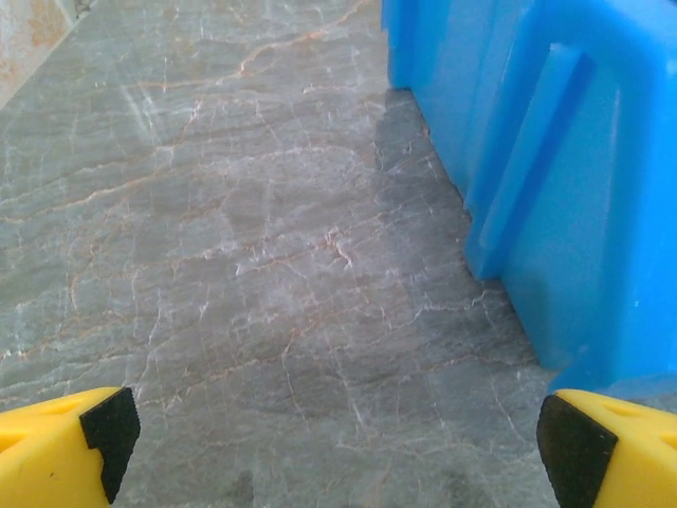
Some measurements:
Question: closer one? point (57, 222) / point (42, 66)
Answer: point (57, 222)

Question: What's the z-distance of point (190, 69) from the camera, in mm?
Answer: 280 mm

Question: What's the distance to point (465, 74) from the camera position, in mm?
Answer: 156 mm

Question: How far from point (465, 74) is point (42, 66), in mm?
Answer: 298 mm

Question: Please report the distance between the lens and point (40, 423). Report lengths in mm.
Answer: 71 mm

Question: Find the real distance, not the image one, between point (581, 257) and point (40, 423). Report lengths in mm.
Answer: 120 mm

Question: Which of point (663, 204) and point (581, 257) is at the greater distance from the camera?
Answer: point (581, 257)

